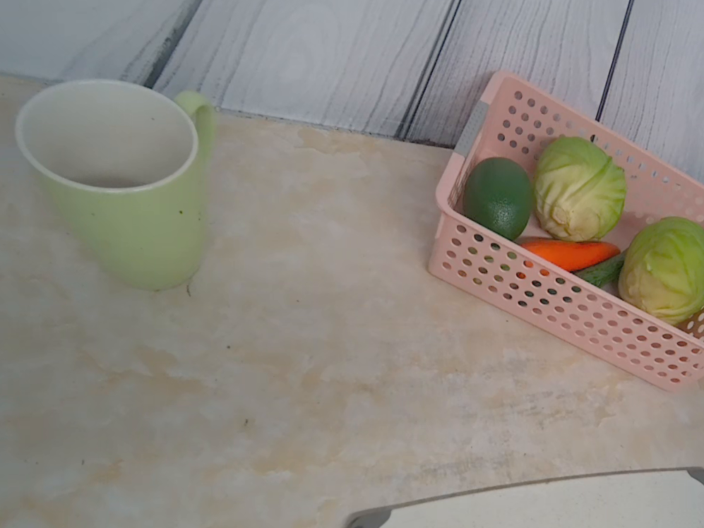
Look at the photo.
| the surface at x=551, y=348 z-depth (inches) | 15.3 |
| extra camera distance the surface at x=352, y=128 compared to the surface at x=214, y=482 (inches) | 8.3 |
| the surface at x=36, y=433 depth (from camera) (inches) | 12.5 |
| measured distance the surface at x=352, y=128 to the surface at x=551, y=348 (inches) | 11.3 |
